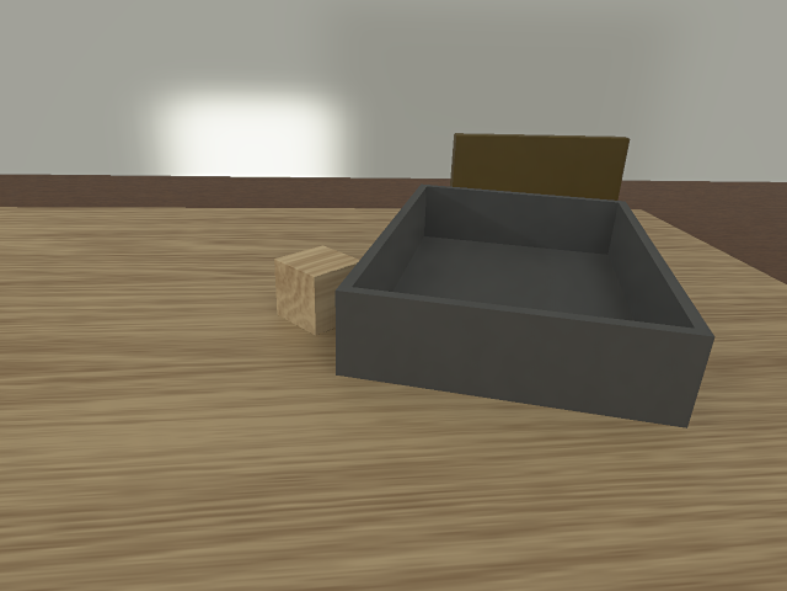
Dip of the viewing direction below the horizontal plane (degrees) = 24
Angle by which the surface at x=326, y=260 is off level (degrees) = 0
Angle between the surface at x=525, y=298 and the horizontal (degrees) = 0
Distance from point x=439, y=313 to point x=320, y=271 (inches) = 3
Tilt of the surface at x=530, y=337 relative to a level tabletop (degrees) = 90
